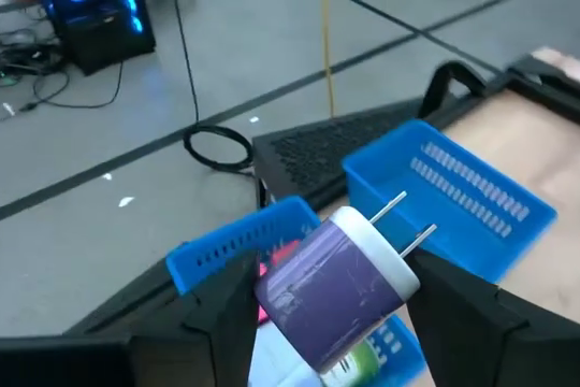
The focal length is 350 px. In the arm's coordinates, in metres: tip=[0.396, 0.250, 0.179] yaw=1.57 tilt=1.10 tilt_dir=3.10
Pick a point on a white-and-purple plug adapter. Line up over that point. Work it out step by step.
White-and-purple plug adapter: pixel (336, 289)
Spot straight below the gripper: (329, 258)
Error right in the picture: about -0.002 m
Error up in the picture: about -0.020 m
Picture right, in the arm's axes = (cos(yaw), sin(yaw)) = (cos(1.57), sin(1.57)) = (0.001, 1.000)
Picture up, in the arm's axes = (-sin(yaw), cos(yaw)) = (-1.000, 0.001)
Move = error right * picture right + error up * picture up = -0.002 * (0.001, 1.000) + (-0.020) * (-1.000, 0.001) = (0.020, -0.002) m
Target = tip + move = (0.396, 0.250) + (0.020, -0.002) = (0.416, 0.248) m
Distance to move = sqrt(0.020^2 + (-0.002)^2) = 0.02010 m
Already lined up (within 0.02 m)? 0.02010 >= 0.02, so no
